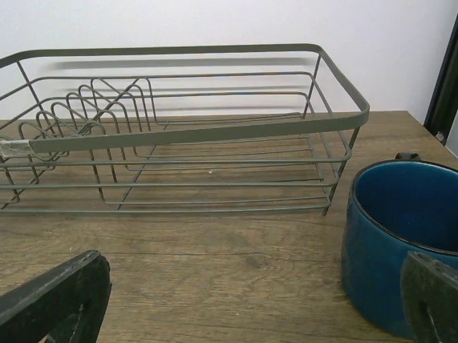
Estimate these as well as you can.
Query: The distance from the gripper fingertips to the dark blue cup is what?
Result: About 18.7 cm.
